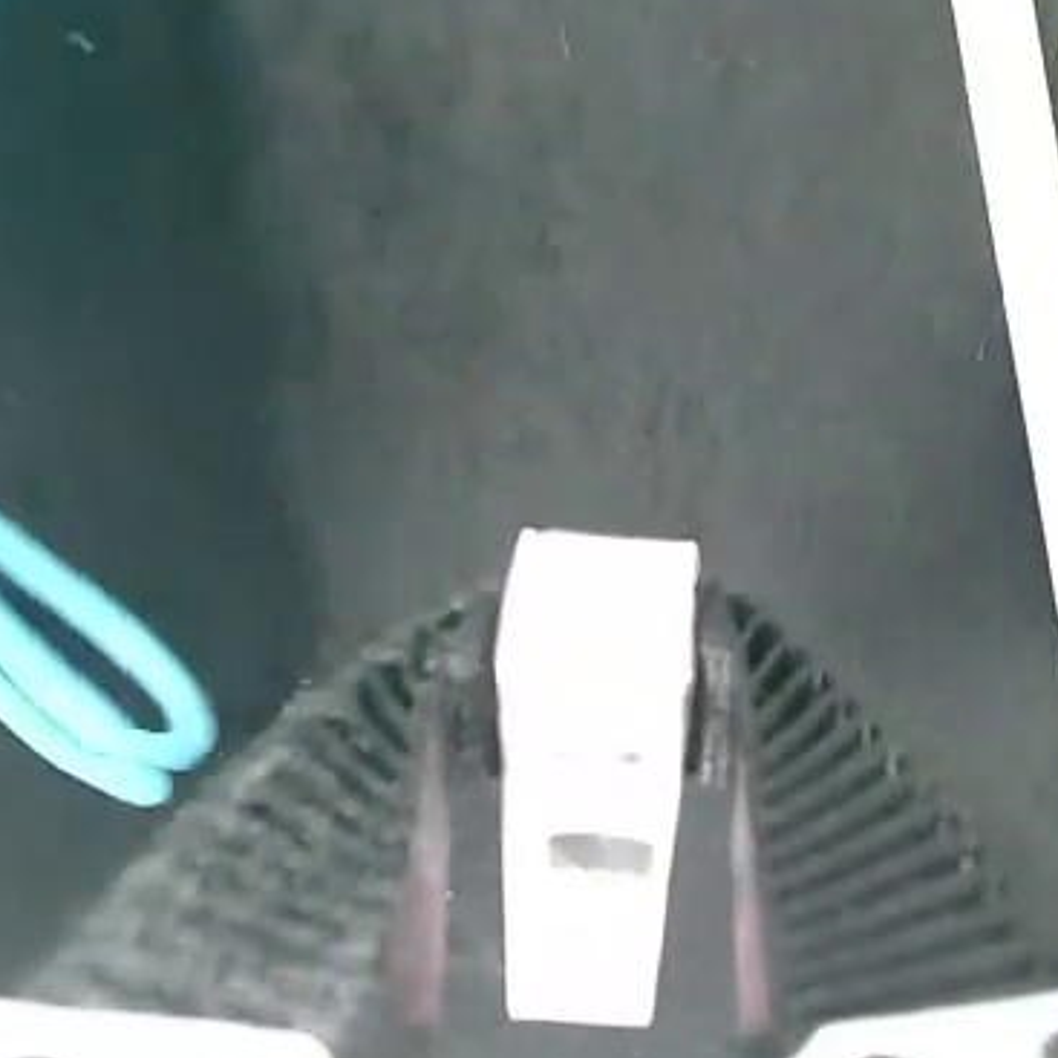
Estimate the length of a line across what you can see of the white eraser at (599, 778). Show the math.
Physical size ≈ 1.7 cm
Endpoints: (503, 775), (682, 782)
Size in pixels = √((682 - 503)² + (782 - 775)²) = 179 px
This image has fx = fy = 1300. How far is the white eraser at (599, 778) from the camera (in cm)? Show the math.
Distance = focal length · physical size / size in pixels = 1300 · 1.7 / 179 = 12.3 cm
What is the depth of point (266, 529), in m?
0.22
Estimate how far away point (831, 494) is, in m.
0.22
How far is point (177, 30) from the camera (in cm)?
21.8
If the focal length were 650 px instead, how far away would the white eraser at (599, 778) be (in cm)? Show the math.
Distance = focal length · physical size / size in pixels = 650 · 1.7 / 179 = 6.2 cm
